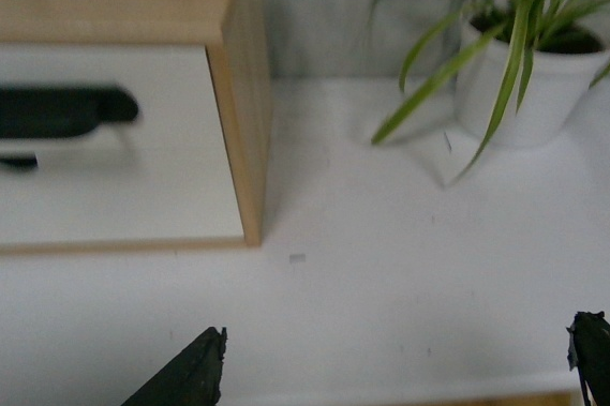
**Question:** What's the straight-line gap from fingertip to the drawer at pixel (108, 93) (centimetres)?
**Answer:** 26.7cm.

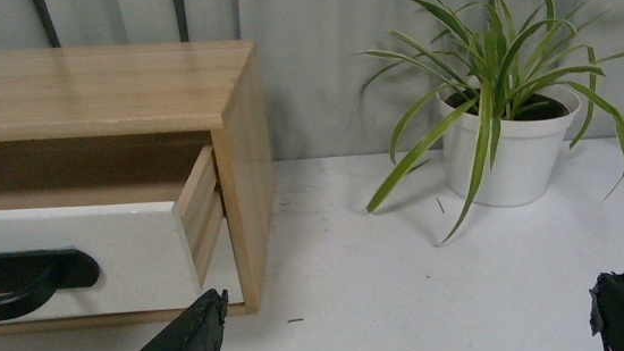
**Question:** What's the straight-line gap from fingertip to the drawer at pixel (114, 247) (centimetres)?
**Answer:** 22.5cm.

